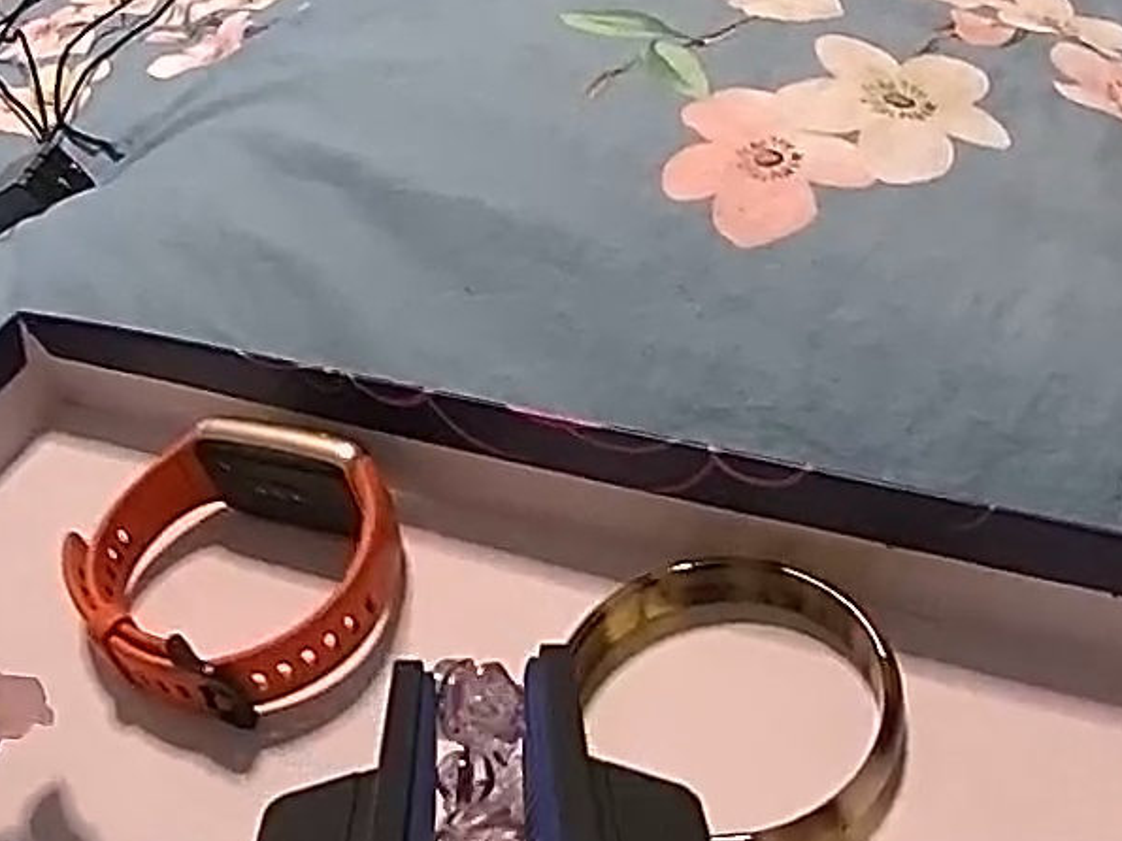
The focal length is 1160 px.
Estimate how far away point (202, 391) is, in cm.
26.9
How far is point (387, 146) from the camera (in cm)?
48.1
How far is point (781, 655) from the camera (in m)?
0.20
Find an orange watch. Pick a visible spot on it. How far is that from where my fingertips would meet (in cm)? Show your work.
Where the fingertips would meet: pixel (479, 729), depth ≈ 12.9 cm
Orange watch: pixel (270, 470), depth ≈ 24.0 cm
Ahead = object depth - fingertip depth = 24.0 - 12.9 = 11.1 cm
Right of the fingertips ≈ -4.3 cm
Down from the fingertips ≈ -2.4 cm
Distance = sqrt(ahead^2 + right^2 + down^2) = sqrt(11.1^2 + (-4.3)^2 + (-2.4)^2) = 12.1 cm
